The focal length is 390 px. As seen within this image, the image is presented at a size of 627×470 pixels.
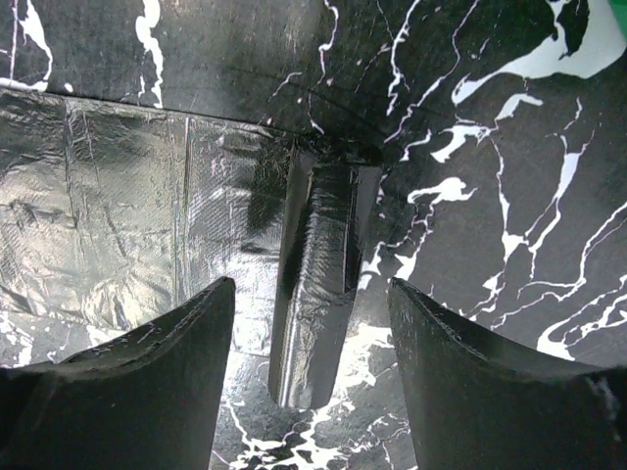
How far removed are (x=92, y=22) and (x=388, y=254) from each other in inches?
5.14

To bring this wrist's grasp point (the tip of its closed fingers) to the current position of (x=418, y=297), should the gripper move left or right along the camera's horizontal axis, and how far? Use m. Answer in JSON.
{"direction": "right", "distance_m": 0.033}

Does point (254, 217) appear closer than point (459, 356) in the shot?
No

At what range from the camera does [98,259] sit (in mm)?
174

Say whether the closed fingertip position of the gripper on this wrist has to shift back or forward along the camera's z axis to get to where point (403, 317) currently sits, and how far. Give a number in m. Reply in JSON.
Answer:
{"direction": "back", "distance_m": 0.023}

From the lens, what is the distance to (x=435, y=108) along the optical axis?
12.4 cm

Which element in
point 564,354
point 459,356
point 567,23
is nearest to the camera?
point 459,356

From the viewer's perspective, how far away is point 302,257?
13.0cm

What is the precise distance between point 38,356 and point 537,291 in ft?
0.865

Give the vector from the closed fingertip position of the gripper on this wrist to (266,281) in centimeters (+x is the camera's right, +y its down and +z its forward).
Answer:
(-2.1, -0.1, 2.1)

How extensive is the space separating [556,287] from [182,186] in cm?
15.6

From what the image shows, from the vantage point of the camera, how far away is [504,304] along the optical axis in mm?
164

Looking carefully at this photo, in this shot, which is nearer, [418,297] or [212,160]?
[418,297]

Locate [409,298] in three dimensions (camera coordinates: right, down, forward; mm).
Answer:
(29, 18, 120)

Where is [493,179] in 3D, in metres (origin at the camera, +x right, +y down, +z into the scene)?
(0.062, -0.021, 0.135)

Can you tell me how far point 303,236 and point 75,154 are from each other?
9.6 cm

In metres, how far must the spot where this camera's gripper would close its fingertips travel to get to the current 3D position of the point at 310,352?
0.025

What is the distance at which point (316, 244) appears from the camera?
4.99 inches

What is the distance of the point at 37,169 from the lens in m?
0.152

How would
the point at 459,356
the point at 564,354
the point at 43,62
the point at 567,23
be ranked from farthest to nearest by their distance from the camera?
the point at 564,354
the point at 43,62
the point at 567,23
the point at 459,356

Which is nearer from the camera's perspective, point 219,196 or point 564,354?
point 219,196

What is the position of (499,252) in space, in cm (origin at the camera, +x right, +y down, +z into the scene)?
(7.2, 0.5, 15.0)

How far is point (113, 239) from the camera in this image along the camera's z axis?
0.167 m

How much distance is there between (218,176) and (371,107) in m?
0.062

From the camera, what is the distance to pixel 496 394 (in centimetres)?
6.5

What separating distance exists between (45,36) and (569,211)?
190 millimetres

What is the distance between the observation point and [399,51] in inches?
4.59
